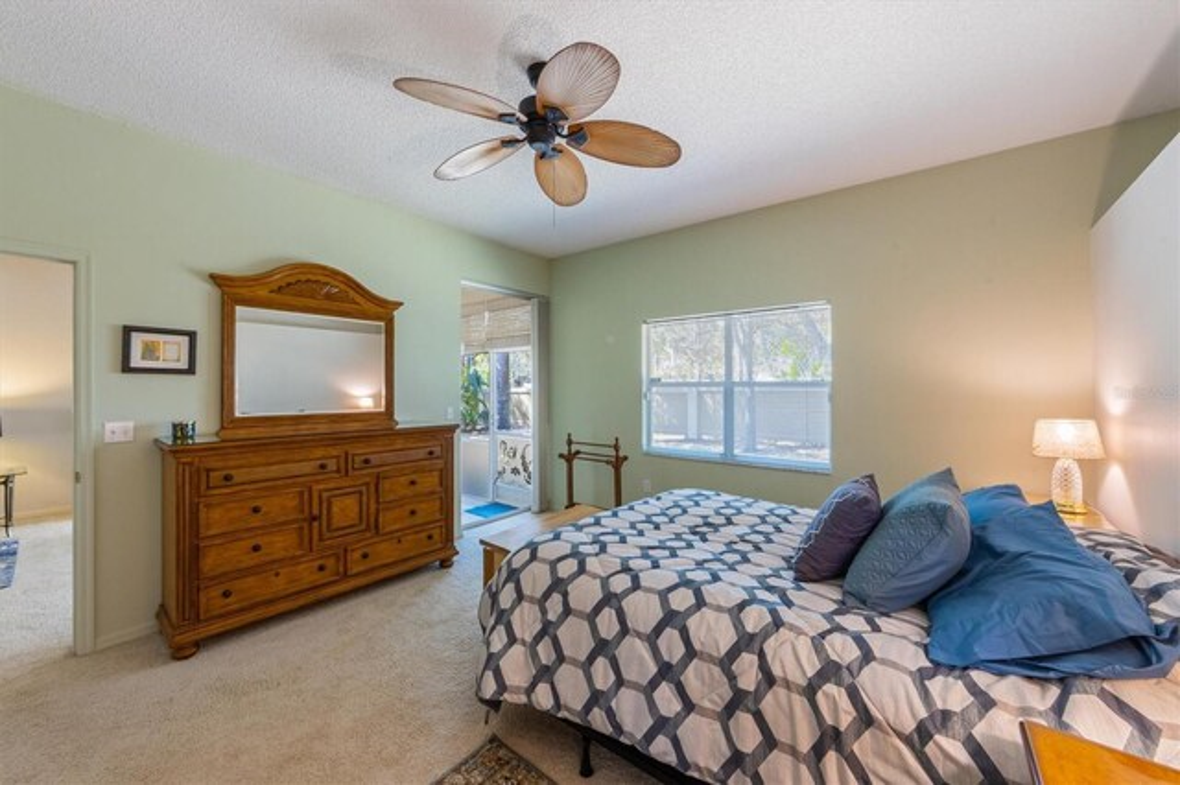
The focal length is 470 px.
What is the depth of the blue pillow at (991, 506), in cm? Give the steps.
Edge pixels: (967, 512), (1020, 487)
Real size ≈ 21.9 cm
Size in pixels = sqrt((1020 - 967)^2 + (512 - 487)^2) = 59 px
Distance from the camera = focal length * real size / size in pixels = 470 * 21.9 / 59 = 174.5 cm
